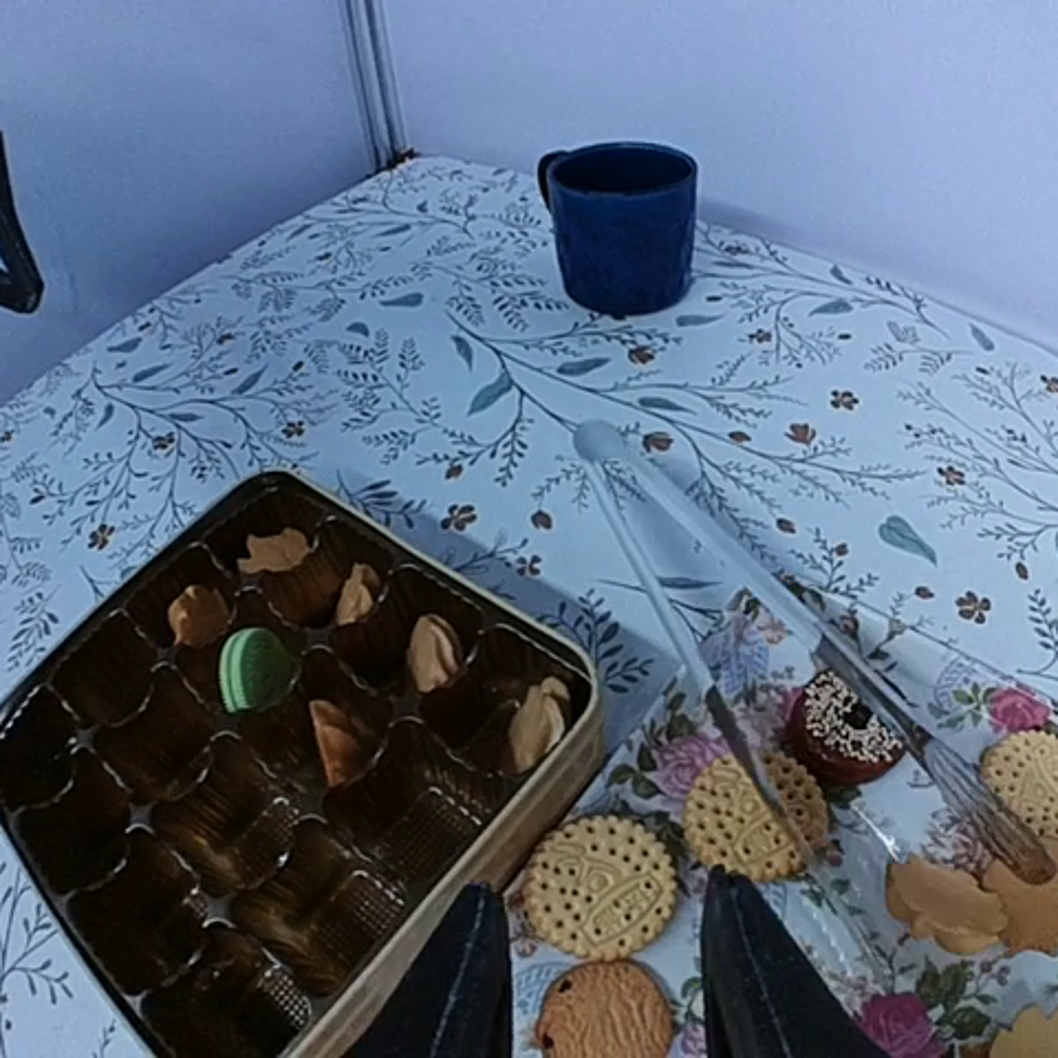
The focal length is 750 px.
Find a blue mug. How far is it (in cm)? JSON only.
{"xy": [620, 199], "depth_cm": 38.3}
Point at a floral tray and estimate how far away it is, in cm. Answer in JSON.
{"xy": [948, 1001], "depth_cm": 18.9}
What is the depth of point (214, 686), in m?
0.240
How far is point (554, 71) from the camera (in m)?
0.544
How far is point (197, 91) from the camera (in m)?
0.521
